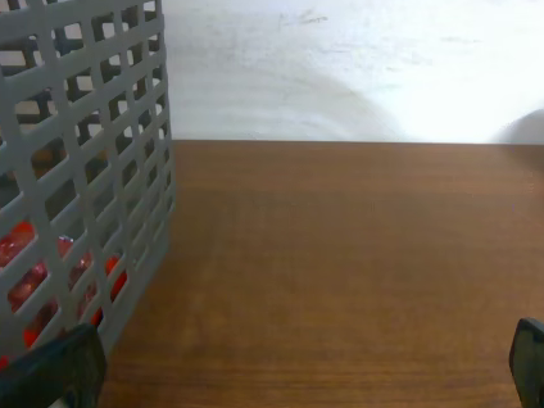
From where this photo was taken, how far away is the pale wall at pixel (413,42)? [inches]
21.2 inches

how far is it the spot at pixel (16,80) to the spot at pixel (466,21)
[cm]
52.6 centimetres

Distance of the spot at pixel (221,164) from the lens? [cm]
57.0 centimetres

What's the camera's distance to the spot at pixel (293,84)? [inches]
23.4 inches

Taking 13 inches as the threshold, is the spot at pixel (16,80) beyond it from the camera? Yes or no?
no

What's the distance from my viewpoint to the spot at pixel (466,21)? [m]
0.512 metres

